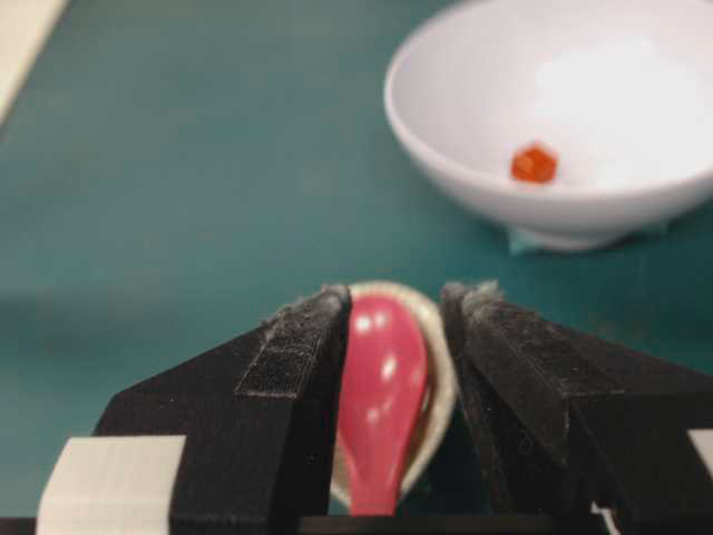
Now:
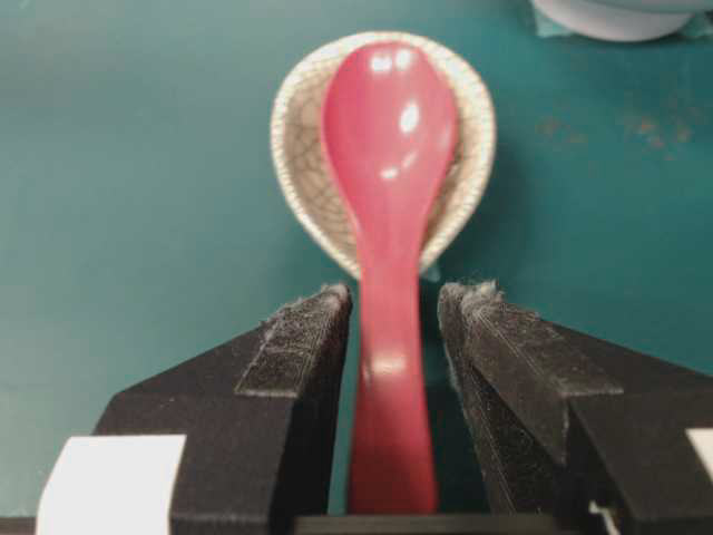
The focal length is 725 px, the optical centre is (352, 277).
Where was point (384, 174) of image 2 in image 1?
[369, 416]
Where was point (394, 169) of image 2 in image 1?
[377, 412]
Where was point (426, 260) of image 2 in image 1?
[404, 488]
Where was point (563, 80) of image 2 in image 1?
[533, 292]
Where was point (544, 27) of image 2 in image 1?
[516, 244]
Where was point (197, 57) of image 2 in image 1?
[234, 305]
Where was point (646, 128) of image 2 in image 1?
[607, 330]
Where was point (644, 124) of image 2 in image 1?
[605, 325]
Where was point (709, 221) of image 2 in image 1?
hidden
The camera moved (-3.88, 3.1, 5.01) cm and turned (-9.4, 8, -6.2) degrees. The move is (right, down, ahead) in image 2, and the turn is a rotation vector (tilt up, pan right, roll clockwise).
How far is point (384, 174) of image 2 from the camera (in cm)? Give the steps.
In image 1: (369, 416)
Lens distortion: small
Corrected for the turn = (369, 416) rotated by (9.4, -8, 6.2) degrees = (259, 292)
Disparity in x = 259 - 384 = -125 px
Pixels from centre = 259 - 352 = -93 px
Depth = (focal length · move right - pixels from centre · move ahead) / disparity = (725 · (-3.88) - (-93) · 5.01) / (-125) = (-2813 - (-465.93)) / (-125) = -2347.07 / (-125) = 18.8 cm
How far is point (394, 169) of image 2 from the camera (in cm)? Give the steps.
In image 1: (377, 412)
Lens distortion: small
Corrected for the turn = (377, 412) rotated by (9.4, -8, 6.2) degrees = (268, 288)
Disparity in x = 268 - 394 = -126 px
Pixels from centre = 268 - 352 = -84 px
Depth = (focal length · move right - pixels from centre · move ahead) / disparity = (725 · (-3.88) - (-84) · 5.01) / (-126) = (-2813 - (-420.84)) / (-126) = -2392.16 / (-126) = 19.0 cm
